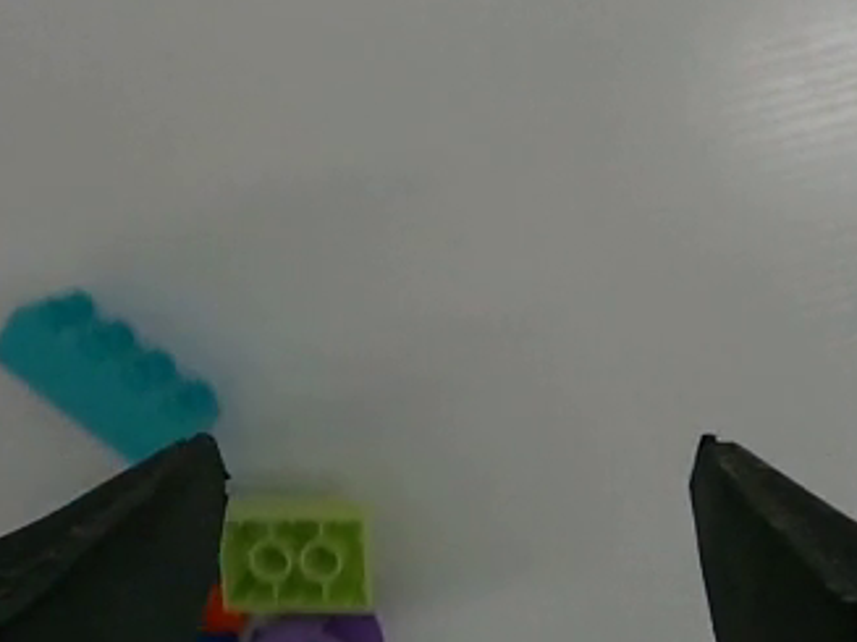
> In screen terms, is the lime-green brick at column 294, row 556 up or down from the cyan brick at column 106, row 376?
Down
> Which way, left or right, should the cyan brick at column 106, row 376 be dragged across the image to reach the lime-green brick at column 294, row 556?
Right
> Is advancing the gripper 0.049m enough to take its fingertips past the cyan brick at column 106, row 376?
No
